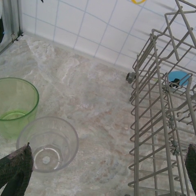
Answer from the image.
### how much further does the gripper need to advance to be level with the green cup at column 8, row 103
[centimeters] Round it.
Looks like 20 centimeters.

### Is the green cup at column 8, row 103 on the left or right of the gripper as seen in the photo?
For the green cup at column 8, row 103, it's left.

